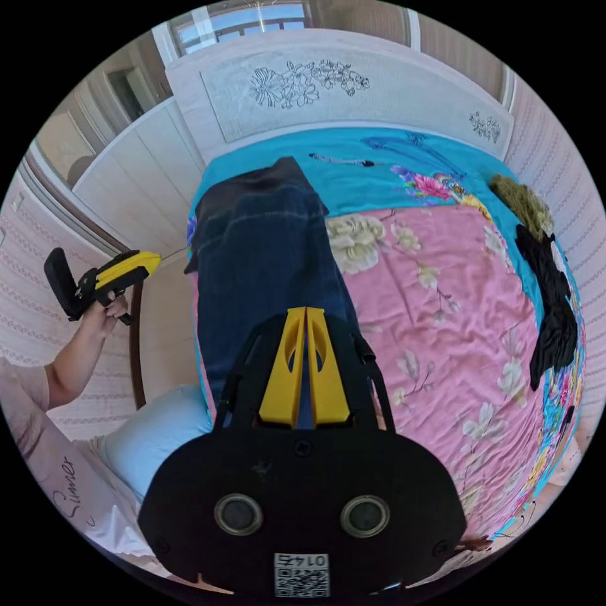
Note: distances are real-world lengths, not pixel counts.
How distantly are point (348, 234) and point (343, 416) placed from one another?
1.222ft

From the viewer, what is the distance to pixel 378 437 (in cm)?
4.5

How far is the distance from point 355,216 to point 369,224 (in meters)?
0.040

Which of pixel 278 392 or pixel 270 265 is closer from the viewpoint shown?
pixel 278 392

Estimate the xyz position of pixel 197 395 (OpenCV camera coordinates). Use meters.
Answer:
(-0.250, 0.200, 0.342)

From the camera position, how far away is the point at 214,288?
0.284 m

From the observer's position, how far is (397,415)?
242mm

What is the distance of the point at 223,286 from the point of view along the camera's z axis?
0.282 meters

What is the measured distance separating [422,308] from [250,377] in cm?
33.5

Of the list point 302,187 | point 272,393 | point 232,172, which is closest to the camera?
point 272,393

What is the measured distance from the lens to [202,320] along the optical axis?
27.5 cm

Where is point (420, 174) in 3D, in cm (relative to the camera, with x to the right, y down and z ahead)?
(39.4, -45.9, 41.7)

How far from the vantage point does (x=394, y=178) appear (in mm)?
418

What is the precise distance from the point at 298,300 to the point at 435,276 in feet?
0.950

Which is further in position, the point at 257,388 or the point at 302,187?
the point at 302,187

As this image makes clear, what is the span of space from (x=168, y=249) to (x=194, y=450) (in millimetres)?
1548

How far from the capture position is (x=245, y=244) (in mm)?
292

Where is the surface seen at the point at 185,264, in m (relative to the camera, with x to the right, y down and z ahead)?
(-0.913, -0.349, 1.151)

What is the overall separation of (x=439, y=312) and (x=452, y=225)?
27.5cm

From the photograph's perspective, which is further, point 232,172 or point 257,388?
point 232,172

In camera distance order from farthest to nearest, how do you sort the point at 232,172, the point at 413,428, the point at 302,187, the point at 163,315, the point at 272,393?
the point at 163,315
the point at 232,172
the point at 302,187
the point at 413,428
the point at 272,393

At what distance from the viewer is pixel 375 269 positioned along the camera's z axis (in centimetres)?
32.9

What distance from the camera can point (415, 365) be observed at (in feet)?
0.868
